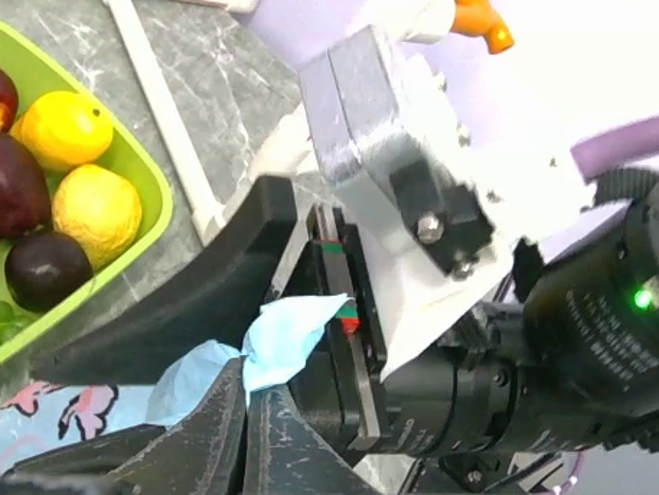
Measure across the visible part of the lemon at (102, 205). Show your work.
Actual size ~ 6.3 cm
Endpoints: (71, 235), (128, 182)
Apparent size = sqrt((128 - 71)**2 + (235 - 182)**2) = 78 px
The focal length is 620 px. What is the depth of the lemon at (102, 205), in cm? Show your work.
Depth = focal length * actual size / apparent size = 620 * 6.3 / 78 = 50.1 cm
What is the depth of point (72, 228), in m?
0.50
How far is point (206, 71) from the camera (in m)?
0.75
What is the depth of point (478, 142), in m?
0.80
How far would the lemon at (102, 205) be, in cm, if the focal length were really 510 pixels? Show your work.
Depth = focal length * actual size / apparent size = 510 * 6.3 / 78 = 41.2 cm
